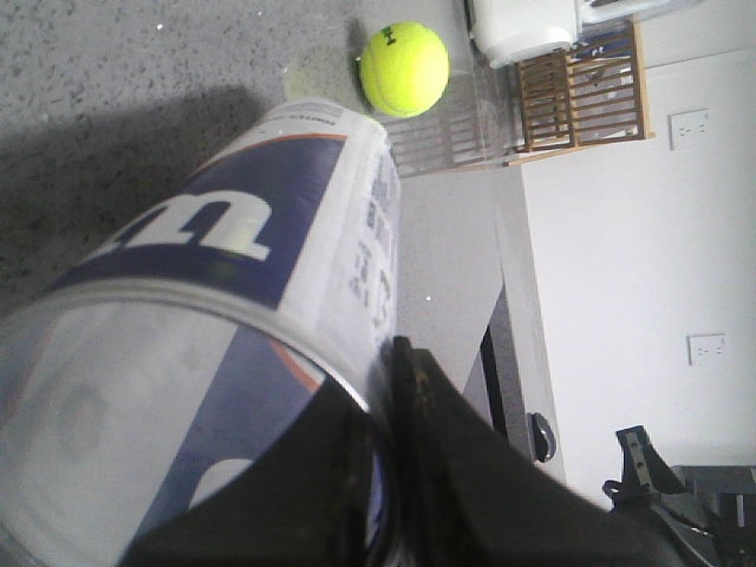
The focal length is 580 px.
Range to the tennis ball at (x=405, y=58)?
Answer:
The depth is 0.375 m.
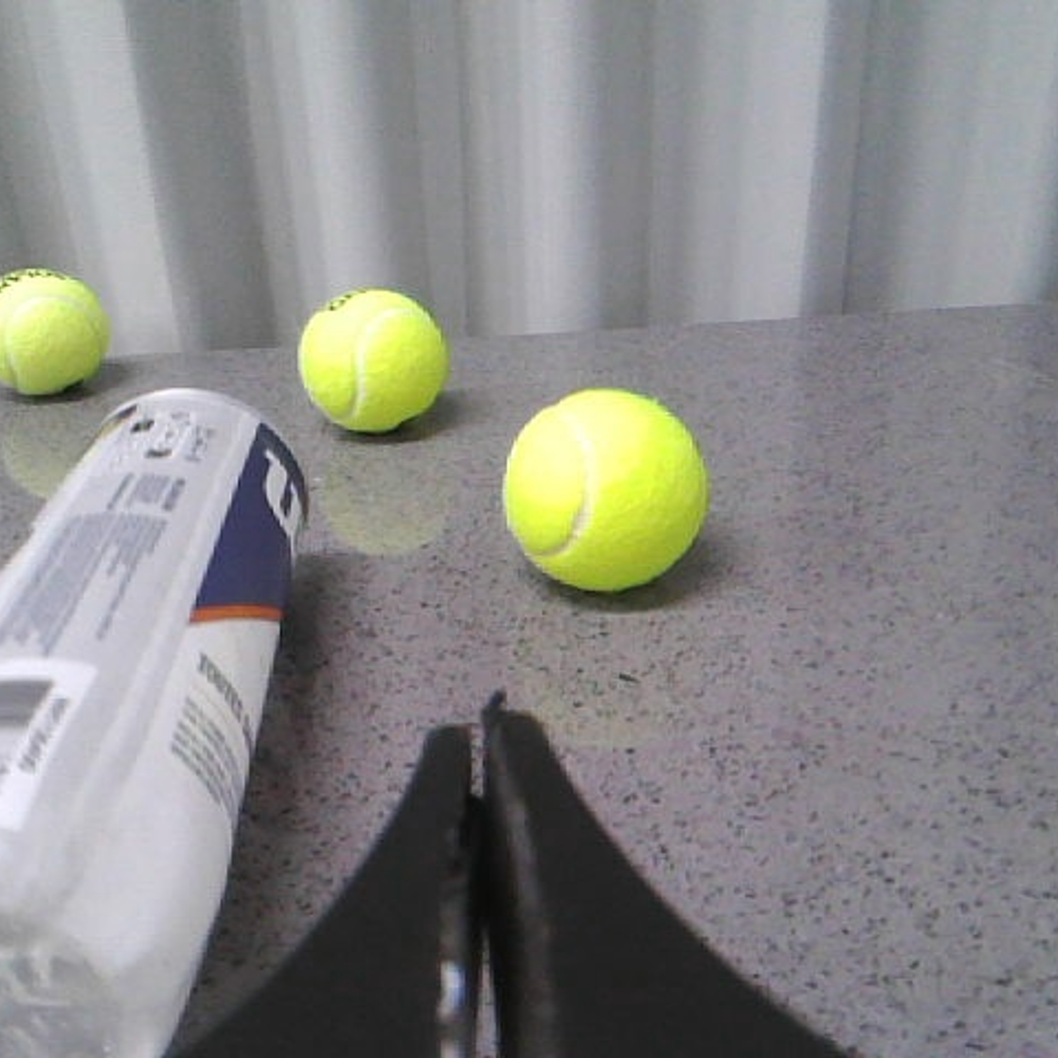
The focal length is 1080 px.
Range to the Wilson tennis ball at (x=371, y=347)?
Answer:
The depth is 0.462 m.
